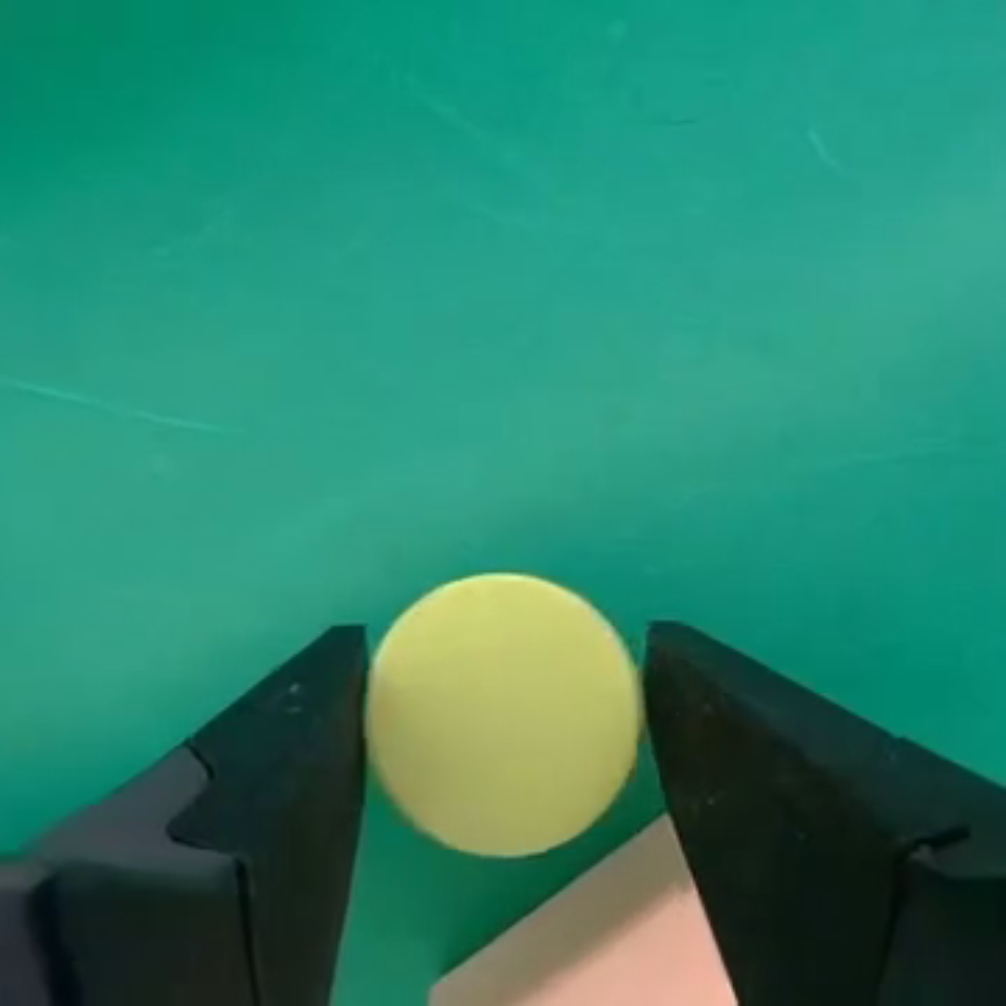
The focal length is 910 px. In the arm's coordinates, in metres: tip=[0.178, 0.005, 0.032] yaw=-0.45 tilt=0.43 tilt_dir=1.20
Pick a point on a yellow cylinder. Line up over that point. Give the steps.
Yellow cylinder: at (498, 711)
Where the gripper would land: (504, 669)
Gap right in the picture ≈ 0.000 m
Gap up in the picture ≈ -0.004 m
Picture right, in the arm's axes = (cos(yaw), sin(yaw)) = (cos(-0.45), sin(-0.45)) = (0.900, -0.435)
Picture up, in the arm's axes = (-sin(yaw), cos(yaw)) = (0.435, 0.900)
Move = gap right × picture right + gap up × picture up = 0.000 × (0.900, -0.435) + (-0.004) × (0.435, 0.900) = (-0.002, -0.004) m
Goal = tip + move = (0.178, 0.005) + (-0.002, -0.004) = (0.176, 0.001) m
Distance to move = √((-0.002)² + (-0.004)²) = 0.004 m
Lined up before moving (within 0.02 m)? 0.004 < 0.02, so yes
